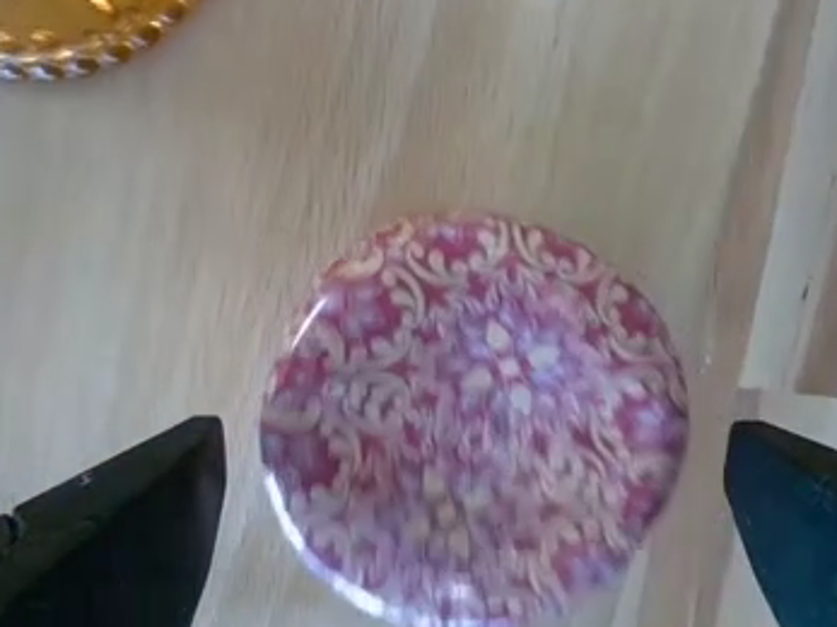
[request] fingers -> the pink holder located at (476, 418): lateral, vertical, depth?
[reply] 0.001 m left; 0.010 m up; 0.003 m back
